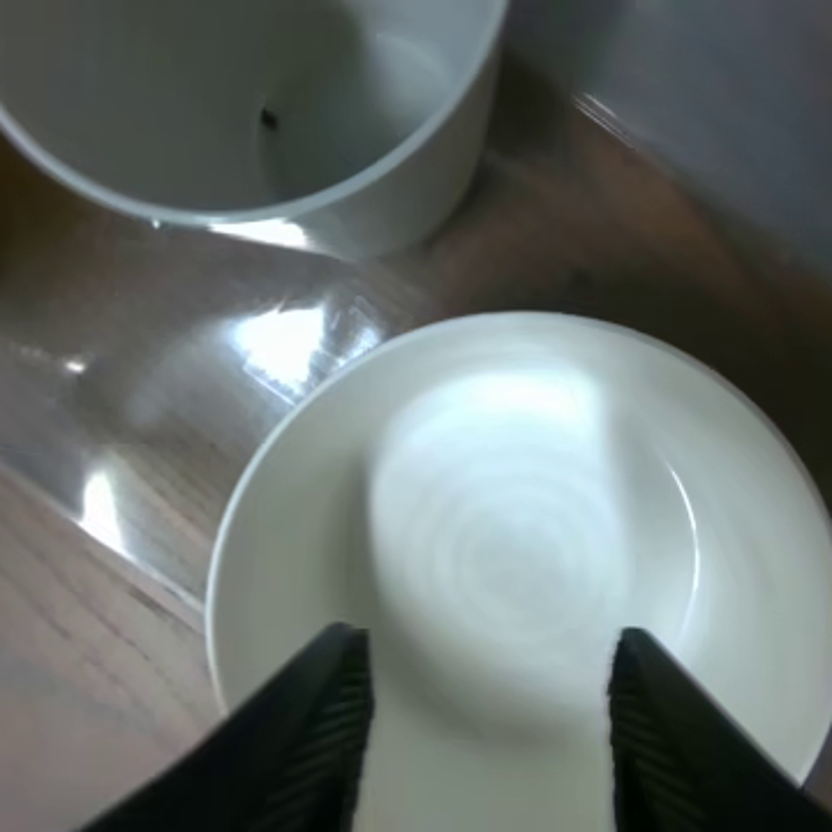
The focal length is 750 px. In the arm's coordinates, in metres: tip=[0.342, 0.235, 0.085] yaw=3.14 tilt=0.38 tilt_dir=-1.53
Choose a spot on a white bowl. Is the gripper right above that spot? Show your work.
White bowl: pixel (525, 493)
Going straight down, the gripper lands at: (489, 533)
Error right in the picture ~ 0.009 m
Error up in the picture ~ 0.011 m
Picture right, in the arm's axes = (cos(yaw), sin(yaw)) = (cos(3.14), sin(3.14)) = (-1.000, 0.002)
Picture up, in the arm's axes = (-sin(yaw), cos(yaw)) = (-0.002, -1.000)
Move = error right * picture right + error up * picture up = 0.009 * (-1.000, 0.002) + 0.011 * (-0.002, -1.000) = (-0.009, -0.011) m
Goal = tip + move = (0.342, 0.235) + (-0.009, -0.011) = (0.333, 0.224) m
Distance to move = sqrt((-0.009)**2 + (-0.011)**2) = 0.014 m
Lined up (within 0.02 m)? 0.014 < 0.02, so yes
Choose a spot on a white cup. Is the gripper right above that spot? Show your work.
White cup: pixel (260, 119)
Going straight down, the gripper lands at: (489, 533)
Error right in the picture ~ -0.056 m
Error up in the picture ~ 0.103 m
Picture right, in the arm's axes = (cos(yaw), sin(yaw)) = (cos(3.14), sin(3.14)) = (-1.000, 0.002)
Picture up, in the arm's axes = (-sin(yaw), cos(yaw)) = (-0.002, -1.000)
Move = error right * picture right + error up * picture up = -0.056 * (-1.000, 0.002) + 0.103 * (-0.002, -1.000) = (0.056, -0.103) m
Goal = tip + move = (0.342, 0.235) + (0.056, -0.103) = (0.398, 0.132) m
Distance to move = sqrt(0.056**2 + (-0.103)**2) = 0.117 m
Lined up (within 0.02 m)? 0.117 >= 0.02, so no
